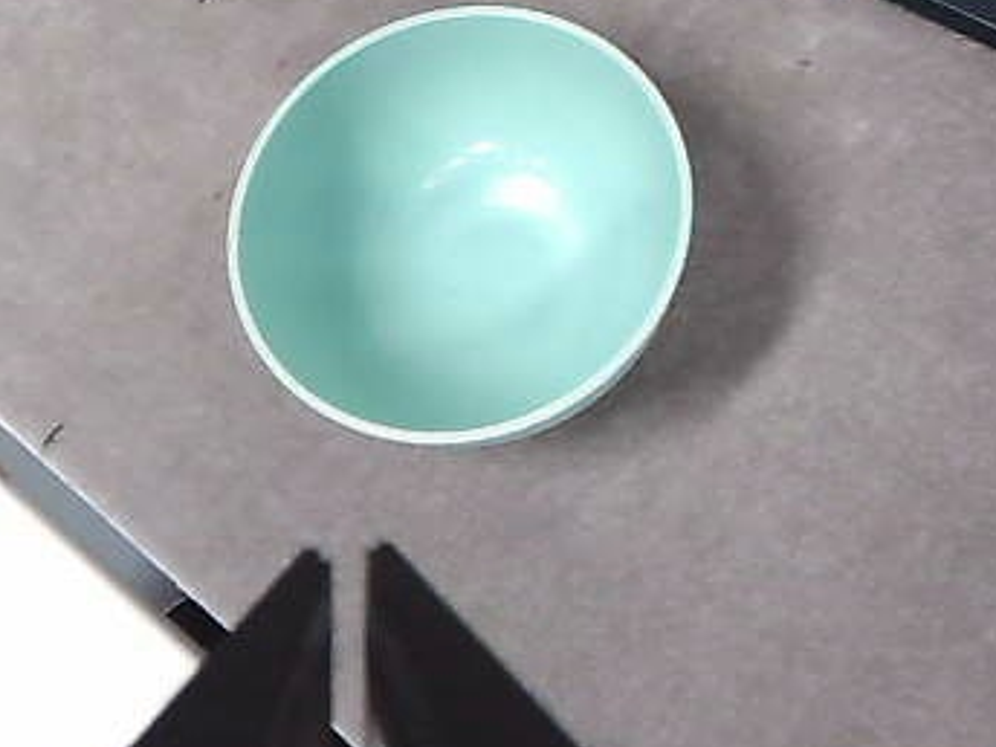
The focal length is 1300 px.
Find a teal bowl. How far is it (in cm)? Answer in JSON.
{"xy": [464, 209], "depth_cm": 38.7}
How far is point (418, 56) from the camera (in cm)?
36.6
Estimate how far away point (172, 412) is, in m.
0.394
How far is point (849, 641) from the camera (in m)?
0.316
